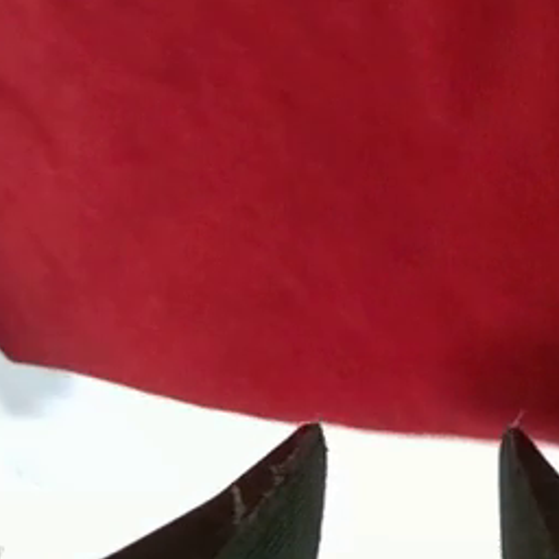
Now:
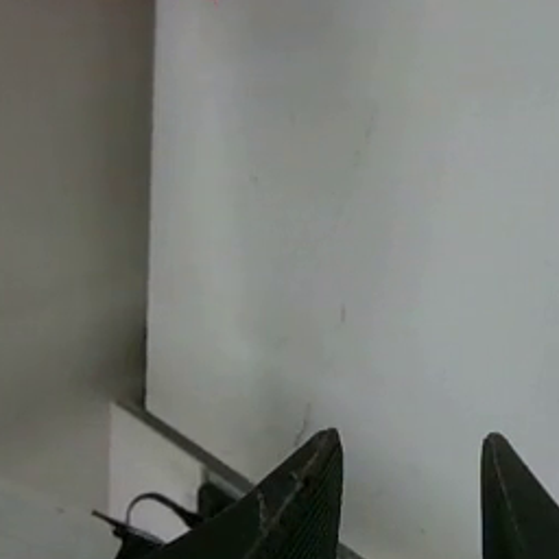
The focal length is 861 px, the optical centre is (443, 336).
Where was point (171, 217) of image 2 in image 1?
out of view
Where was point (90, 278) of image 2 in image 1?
out of view
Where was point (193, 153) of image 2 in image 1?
out of view
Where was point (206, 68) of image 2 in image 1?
out of view
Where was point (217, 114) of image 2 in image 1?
out of view
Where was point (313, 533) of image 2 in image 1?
on the gripper
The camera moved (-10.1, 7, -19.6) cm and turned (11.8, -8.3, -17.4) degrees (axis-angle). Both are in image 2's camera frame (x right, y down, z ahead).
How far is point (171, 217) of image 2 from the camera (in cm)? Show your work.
Match in image 1: out of view, so can't triangulate
Depth ≈ 77.0 cm
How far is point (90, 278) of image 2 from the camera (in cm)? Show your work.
Match in image 1: out of view, so can't triangulate
Depth ≈ 84.4 cm
